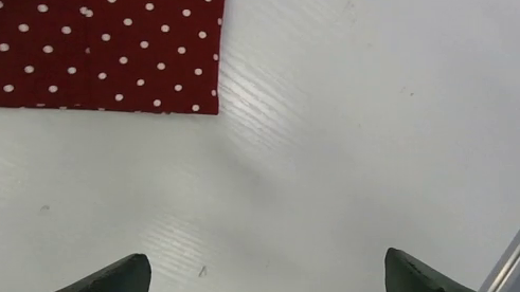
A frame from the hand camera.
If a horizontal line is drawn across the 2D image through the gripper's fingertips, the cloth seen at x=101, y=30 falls above it.
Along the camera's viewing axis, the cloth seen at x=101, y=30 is 19 centimeters out.
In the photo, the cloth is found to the left of the gripper.
